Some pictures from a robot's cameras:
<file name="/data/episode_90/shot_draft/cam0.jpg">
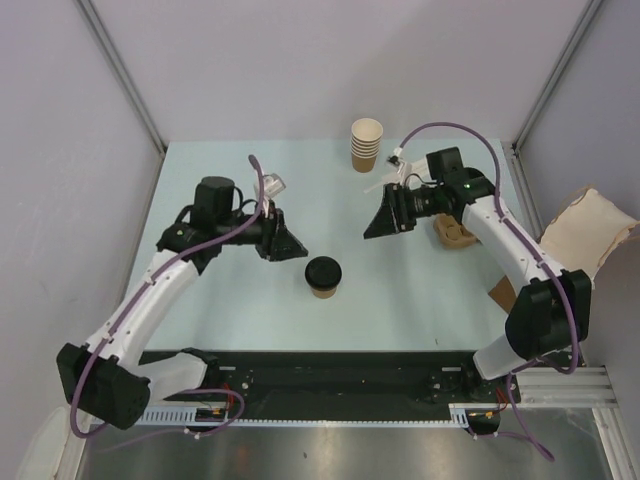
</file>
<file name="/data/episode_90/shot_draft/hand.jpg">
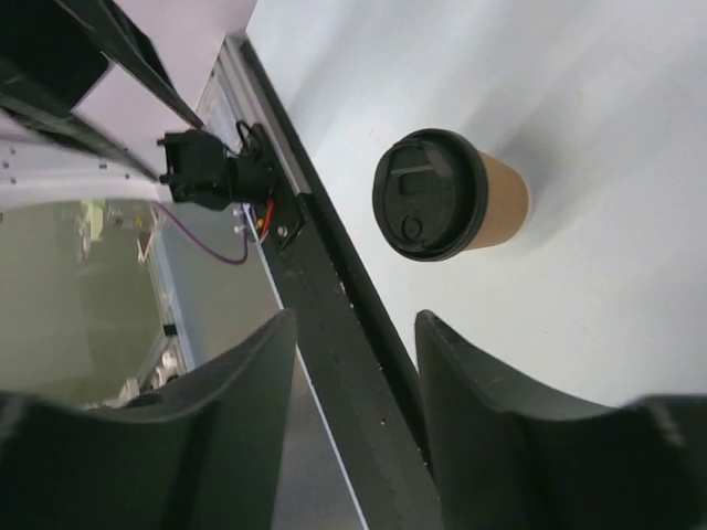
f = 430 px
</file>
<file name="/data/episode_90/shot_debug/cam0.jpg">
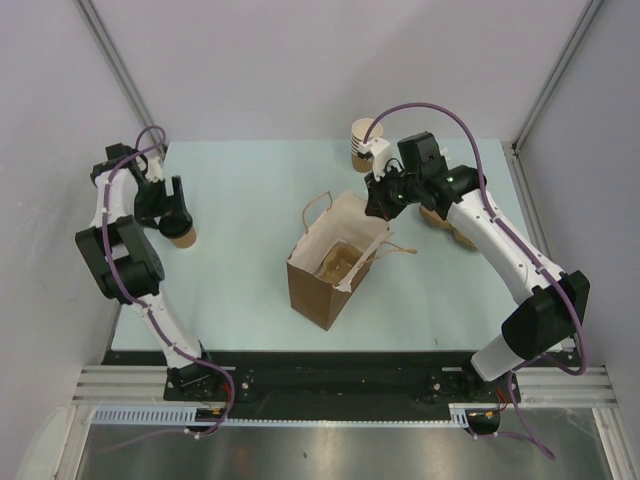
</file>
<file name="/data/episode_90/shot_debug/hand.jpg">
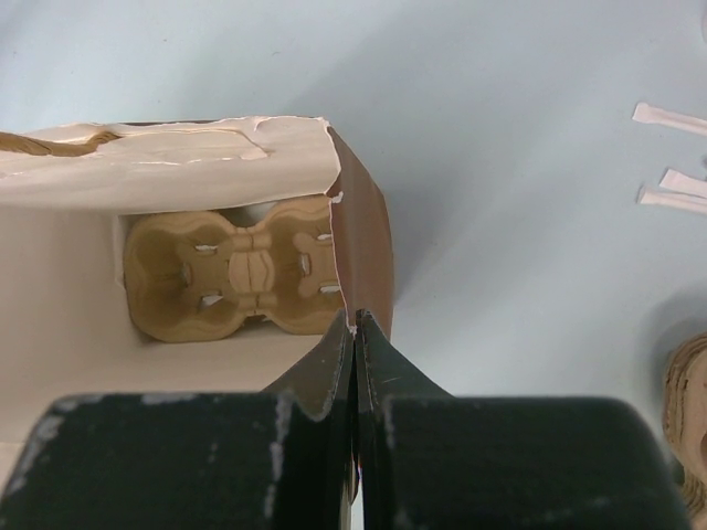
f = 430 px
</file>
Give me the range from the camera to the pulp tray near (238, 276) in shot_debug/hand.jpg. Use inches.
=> That's 14.2 inches.
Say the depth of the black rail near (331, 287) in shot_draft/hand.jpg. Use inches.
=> Roughly 20.3 inches from the viewpoint.
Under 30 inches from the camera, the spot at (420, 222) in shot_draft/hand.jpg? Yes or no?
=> Yes
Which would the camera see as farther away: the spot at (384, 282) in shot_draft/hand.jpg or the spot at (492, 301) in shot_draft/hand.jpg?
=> The spot at (384, 282) in shot_draft/hand.jpg is farther.
